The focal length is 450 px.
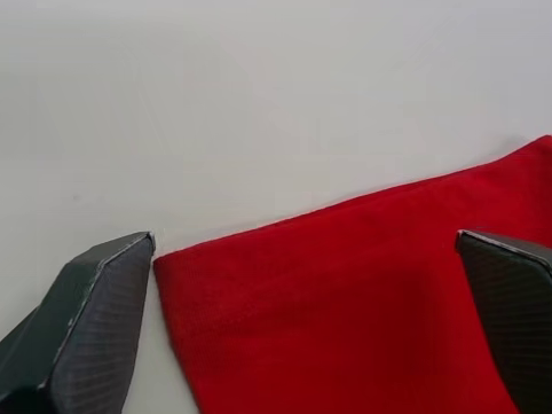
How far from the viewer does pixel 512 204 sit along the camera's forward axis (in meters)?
0.125

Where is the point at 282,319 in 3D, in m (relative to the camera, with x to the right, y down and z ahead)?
(0.001, 0.024, 0.097)

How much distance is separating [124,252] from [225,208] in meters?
0.035

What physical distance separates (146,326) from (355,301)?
4.6 cm

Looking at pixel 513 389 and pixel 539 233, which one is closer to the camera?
pixel 513 389

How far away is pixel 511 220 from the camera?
0.123 metres

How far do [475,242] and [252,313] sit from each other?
4.8cm

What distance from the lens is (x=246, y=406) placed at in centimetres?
8.8

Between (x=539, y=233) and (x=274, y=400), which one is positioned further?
(x=539, y=233)

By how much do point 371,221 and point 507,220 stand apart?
1.59 inches

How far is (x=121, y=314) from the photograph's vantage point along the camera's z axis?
77 mm

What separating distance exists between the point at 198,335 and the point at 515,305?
0.059 m

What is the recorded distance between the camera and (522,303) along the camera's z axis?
7.6cm

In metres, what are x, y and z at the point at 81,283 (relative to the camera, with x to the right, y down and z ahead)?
(-0.029, 0.011, 0.066)

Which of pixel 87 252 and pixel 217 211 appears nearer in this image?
pixel 87 252

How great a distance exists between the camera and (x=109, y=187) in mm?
109

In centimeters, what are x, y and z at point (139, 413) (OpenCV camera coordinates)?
(-2.7, 4.1, 8.8)

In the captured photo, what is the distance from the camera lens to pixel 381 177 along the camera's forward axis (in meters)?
0.122

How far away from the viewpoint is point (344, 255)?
10.6 centimetres

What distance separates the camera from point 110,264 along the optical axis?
72 millimetres
